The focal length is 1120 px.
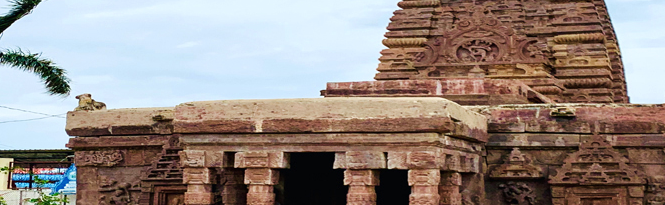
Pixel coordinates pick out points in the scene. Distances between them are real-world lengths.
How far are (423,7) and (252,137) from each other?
1099 cm

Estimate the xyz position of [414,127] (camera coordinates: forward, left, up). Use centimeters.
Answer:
(1322, -96, -29)

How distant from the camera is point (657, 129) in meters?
15.8

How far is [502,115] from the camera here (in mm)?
16369

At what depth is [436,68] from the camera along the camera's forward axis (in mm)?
23235

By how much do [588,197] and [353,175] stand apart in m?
4.02

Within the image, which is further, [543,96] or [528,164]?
[543,96]

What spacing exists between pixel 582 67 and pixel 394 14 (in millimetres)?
4271

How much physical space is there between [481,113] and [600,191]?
1.96 m

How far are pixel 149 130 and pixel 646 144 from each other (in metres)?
7.30

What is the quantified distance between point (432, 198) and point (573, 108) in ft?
12.2

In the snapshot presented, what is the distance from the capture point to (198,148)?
557 inches

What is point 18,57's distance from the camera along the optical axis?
29.8 metres

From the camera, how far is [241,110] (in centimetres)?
1392

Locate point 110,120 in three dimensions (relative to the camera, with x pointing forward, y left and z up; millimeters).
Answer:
(17492, 3501, -286)

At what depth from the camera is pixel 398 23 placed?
79.2ft

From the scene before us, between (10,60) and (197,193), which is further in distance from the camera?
(10,60)

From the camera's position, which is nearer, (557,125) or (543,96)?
(557,125)

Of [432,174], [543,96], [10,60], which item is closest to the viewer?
[432,174]

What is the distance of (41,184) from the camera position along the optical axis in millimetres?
38024

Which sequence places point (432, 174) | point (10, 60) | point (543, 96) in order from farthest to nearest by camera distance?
point (10, 60), point (543, 96), point (432, 174)

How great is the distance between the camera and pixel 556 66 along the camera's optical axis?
74.6 ft

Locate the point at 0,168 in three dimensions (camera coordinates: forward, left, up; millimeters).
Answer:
(34847, 10472, -2087)
